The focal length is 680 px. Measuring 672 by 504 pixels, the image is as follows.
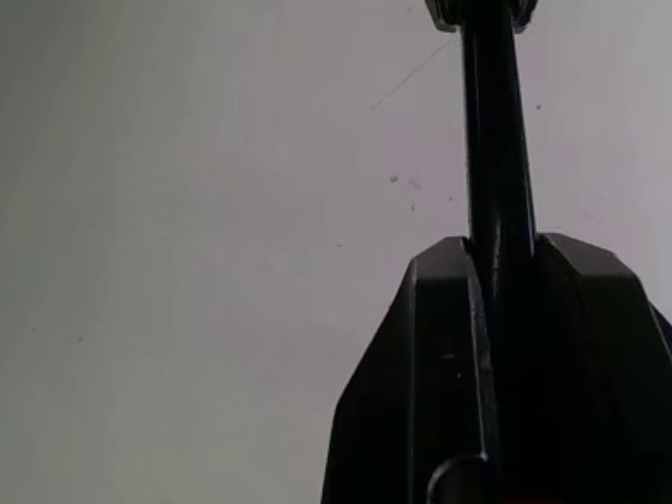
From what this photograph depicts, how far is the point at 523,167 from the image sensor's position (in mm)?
95

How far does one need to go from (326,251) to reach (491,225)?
0.129 metres

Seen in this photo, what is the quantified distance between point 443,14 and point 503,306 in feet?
0.179

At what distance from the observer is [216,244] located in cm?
21.3

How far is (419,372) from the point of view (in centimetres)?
6.5

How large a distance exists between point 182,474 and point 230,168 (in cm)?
9.2

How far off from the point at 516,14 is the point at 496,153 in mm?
30

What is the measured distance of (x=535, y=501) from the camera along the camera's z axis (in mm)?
74

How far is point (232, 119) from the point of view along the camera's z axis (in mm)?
226

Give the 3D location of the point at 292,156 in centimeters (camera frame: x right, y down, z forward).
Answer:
(-1.4, -3.2, 22.5)

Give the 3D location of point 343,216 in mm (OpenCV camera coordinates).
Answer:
(3, -12, 221)

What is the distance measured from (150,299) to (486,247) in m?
0.140

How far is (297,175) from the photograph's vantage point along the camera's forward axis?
0.223m

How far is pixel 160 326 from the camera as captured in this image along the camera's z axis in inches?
8.05

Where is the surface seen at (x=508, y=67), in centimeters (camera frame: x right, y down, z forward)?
(2.7, -2.9, 10.2)

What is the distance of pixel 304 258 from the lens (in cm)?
21.6

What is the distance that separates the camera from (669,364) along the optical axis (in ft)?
0.205
